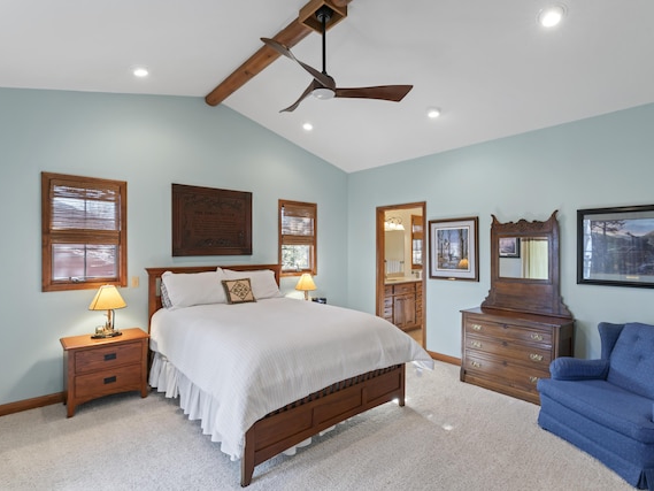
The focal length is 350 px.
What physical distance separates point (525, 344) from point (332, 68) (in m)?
3.34

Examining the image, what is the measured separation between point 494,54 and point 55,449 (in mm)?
4613

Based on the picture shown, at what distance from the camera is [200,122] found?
4563 millimetres

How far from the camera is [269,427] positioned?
2407 mm

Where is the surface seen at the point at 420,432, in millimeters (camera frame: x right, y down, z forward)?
(766, 1534, 2869)

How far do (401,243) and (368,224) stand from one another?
5.55 feet

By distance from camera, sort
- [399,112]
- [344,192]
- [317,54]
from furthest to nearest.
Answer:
[344,192]
[399,112]
[317,54]

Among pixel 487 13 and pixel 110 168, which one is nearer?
pixel 487 13

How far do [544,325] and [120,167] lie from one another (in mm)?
4670

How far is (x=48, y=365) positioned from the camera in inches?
140

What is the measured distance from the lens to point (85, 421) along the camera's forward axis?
3161 mm

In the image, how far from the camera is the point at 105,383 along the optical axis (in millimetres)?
3387

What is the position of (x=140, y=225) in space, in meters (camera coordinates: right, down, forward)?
(-2.10, -0.22, 4.10)

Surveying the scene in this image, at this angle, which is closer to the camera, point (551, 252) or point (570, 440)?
point (570, 440)

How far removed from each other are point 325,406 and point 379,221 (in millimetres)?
3407

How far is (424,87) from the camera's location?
349 cm

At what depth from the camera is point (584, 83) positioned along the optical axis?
299 centimetres

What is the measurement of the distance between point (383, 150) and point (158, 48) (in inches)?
117

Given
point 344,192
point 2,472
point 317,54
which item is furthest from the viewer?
point 344,192

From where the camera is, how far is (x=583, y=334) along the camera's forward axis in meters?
3.44

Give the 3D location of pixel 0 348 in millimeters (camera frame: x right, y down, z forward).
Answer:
(-2963, 941, 3350)

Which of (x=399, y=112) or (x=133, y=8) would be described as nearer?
(x=133, y=8)

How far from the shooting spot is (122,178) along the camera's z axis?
3975 mm
